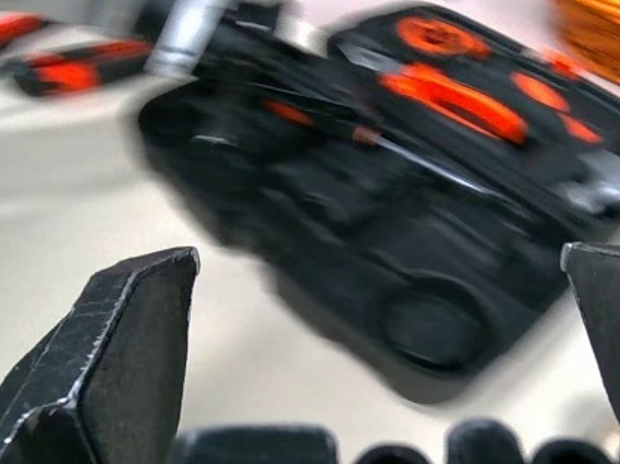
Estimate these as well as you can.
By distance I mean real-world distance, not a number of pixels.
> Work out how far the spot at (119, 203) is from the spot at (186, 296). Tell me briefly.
Roughly 8.6in in a straight line.
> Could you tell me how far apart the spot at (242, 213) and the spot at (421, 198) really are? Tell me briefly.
It comes to 3.6in.
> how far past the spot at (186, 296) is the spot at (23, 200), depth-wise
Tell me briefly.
Around 7.8in, I think.
